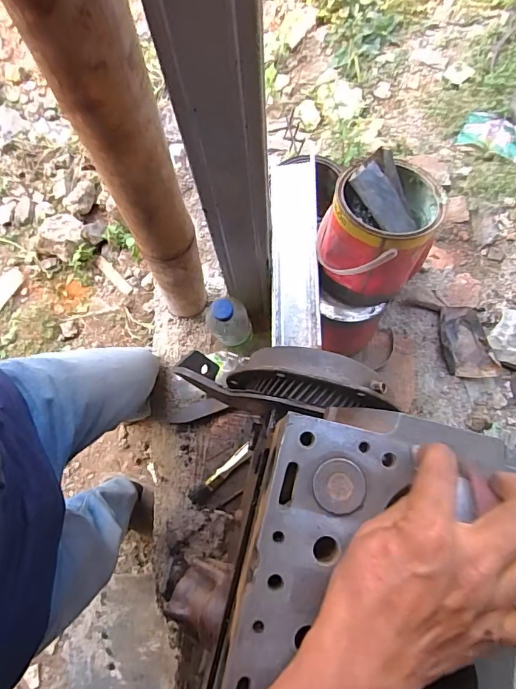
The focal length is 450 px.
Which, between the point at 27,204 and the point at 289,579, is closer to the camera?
the point at 289,579

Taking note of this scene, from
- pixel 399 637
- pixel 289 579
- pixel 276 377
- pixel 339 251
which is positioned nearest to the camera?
pixel 399 637

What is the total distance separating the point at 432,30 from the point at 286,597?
1.461m

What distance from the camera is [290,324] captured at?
72.3cm

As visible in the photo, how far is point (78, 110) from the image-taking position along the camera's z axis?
15.18 inches

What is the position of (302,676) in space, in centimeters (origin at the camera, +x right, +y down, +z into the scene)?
(2.3, 17.4, 23.5)

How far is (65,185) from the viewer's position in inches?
57.70

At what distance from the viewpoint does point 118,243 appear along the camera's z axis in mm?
1375

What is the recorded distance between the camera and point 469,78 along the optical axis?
1.133 meters

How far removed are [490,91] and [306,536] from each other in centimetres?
122.4

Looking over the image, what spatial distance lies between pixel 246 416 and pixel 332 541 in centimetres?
55.0

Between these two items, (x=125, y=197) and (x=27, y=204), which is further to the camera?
(x=27, y=204)

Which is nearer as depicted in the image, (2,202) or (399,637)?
(399,637)

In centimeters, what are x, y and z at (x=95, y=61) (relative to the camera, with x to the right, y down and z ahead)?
(-12.1, -21.0, 33.4)

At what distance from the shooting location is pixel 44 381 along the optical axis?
0.596 metres

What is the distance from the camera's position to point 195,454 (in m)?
0.852

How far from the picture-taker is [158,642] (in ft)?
3.773

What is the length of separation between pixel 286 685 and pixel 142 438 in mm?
1094

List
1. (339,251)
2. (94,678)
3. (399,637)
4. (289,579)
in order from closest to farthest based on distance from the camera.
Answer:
(399,637)
(289,579)
(339,251)
(94,678)

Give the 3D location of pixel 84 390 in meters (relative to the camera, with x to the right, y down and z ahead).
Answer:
(-0.248, 0.066, 0.642)

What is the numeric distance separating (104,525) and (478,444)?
2.571ft

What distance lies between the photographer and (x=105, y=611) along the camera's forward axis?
1161 millimetres

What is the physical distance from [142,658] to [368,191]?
1225mm
